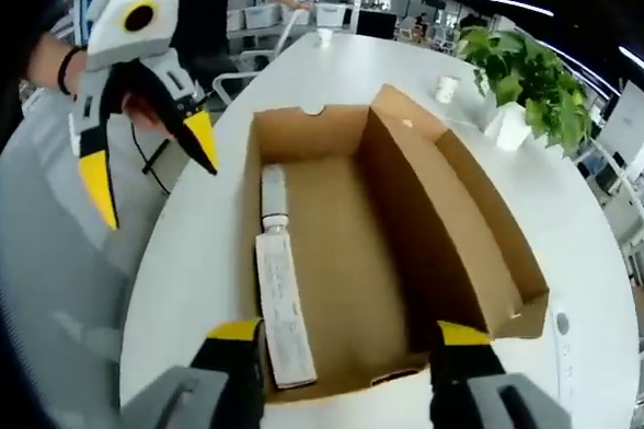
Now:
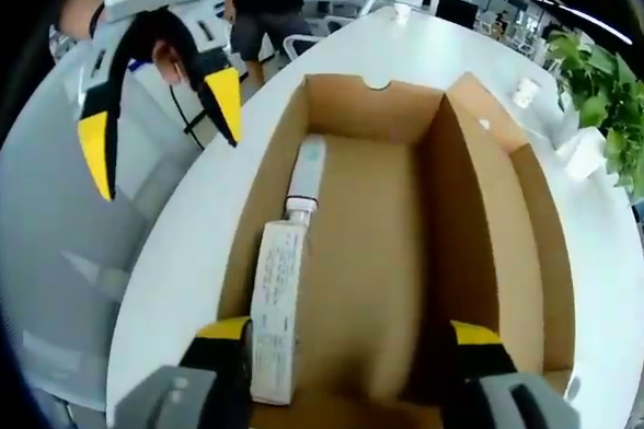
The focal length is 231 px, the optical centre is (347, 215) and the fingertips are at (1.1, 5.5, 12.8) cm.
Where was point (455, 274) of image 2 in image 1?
[415, 245]
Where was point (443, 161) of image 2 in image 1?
[380, 162]
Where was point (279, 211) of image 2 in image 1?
[259, 229]
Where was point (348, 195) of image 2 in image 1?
[310, 207]
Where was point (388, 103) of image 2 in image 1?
[325, 125]
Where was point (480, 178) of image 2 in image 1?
[415, 169]
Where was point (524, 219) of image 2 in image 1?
[463, 194]
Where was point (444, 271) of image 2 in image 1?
[405, 247]
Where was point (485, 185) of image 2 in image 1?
[421, 173]
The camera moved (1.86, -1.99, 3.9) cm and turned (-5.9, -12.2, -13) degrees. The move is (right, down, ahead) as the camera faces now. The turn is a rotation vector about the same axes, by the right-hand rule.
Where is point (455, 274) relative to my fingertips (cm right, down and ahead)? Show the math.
Same point in image 1: (415, 245)
Lens distortion: too large to triangulate
Depth ≈ 16.8 cm
Right of the camera ≈ 8.6 cm
Down from the camera ≈ 4.7 cm
Offset = (right, down, depth) − fingertips = (8.6, 4.7, 16.8) − (1.1, 5.5, 12.8) = (7.5, -0.8, 4.0) cm
Would closing now pinch that exact spot? no
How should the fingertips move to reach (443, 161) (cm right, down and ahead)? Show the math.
Same point in image 1: (380, 162)
Lens distortion: too large to triangulate
Depth ≈ 21.3 cm
Right of the camera ≈ 9.5 cm
Down from the camera ≈ -5.5 cm
Offset = (right, down, depth) − fingertips = (9.5, -5.5, 21.3) − (1.1, 5.5, 12.8) = (8.4, -11.0, 8.5) cm
Would closing now pinch that exact spot? no
